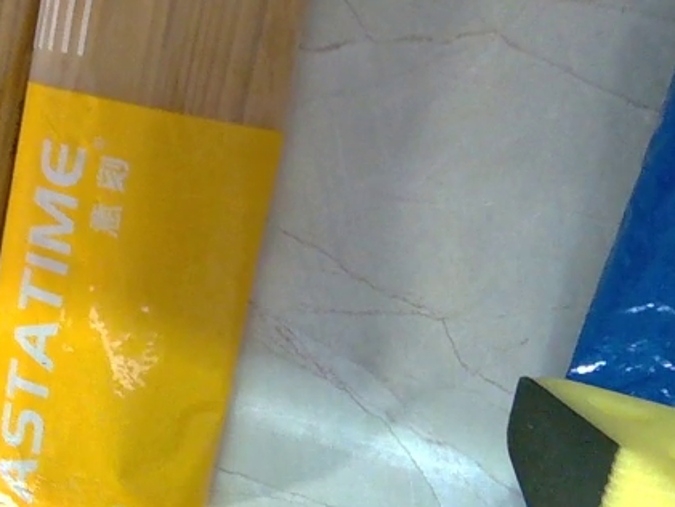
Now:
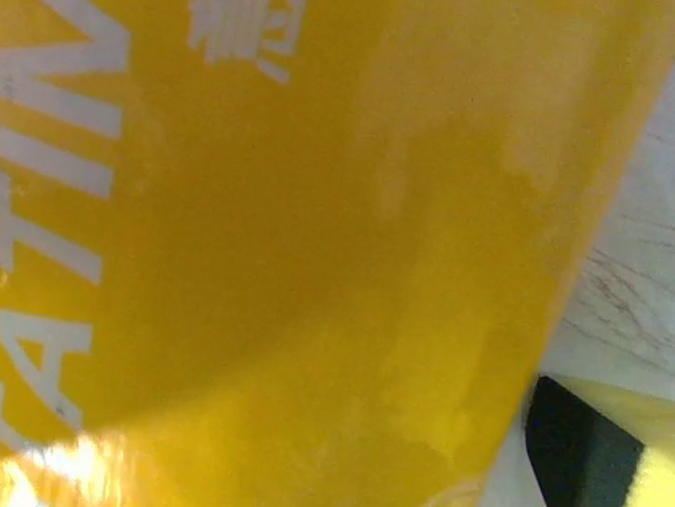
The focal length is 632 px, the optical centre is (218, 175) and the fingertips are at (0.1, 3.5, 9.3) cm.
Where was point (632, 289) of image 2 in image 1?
[290, 331]
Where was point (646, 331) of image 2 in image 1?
[299, 351]
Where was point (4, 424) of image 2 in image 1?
[17, 378]
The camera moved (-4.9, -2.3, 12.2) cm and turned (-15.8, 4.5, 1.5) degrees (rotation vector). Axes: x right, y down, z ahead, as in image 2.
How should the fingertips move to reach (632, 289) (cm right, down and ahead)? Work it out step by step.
In image 1: (290, 331)
Lens distortion: small
Without the rotation = (290, 331) rotated by (15.8, -4.5, -1.5) degrees = (240, 152)
Disparity in x = 240 - 632 = -392 px
Pixels from centre = 240 - 218 = 22 px
Depth = (focal length · move right - pixels from centre · move ahead) / disparity = (632 · (-4.9) - 22 · 12.2) / (-392) = (-3096.8 - 268.4) / (-392) = -3365.2 / (-392) = 8.6 cm
Right of the camera = (x - centre x) · depth / focal length = (632 - 218) · 8.6 / 632 = 5.6 cm
Down from the camera = (y - centre y) · depth / focal length = (289 - 175) · 8.6 / 632 = 1.6 cm
Offset = (right, down, depth) - fingertips = (5.6, 1.6, 8.6) - (0.1, 3.5, 9.3) = (5.5, -1.9, -0.7) cm
Between the fingers? no
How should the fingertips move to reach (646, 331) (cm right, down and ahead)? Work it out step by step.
In image 1: (299, 351)
Lens distortion: small
Without the rotation = (299, 351) rotated by (15.8, -4.5, -1.5) degrees = (249, 170)
Disparity in x = 249 - 646 = -397 px
Pixels from centre = 249 - 218 = 31 px
Depth = (focal length · move right - pixels from centre · move ahead) / disparity = (632 · (-4.9) - 31 · 12.2) / (-397) = (-3096.8 - 378.2) / (-397) = -3475 / (-397) = 8.8 cm
Right of the camera = (x - centre x) · depth / focal length = (646 - 218) · 8.8 / 632 = 6.0 cm
Down from the camera = (y - centre y) · depth / focal length = (331 - 175) · 8.8 / 632 = 2.2 cm
Offset = (right, down, depth) - fingertips = (6.0, 2.2, 8.8) - (0.1, 3.5, 9.3) = (5.9, -1.3, -0.5) cm
Between the fingers? no
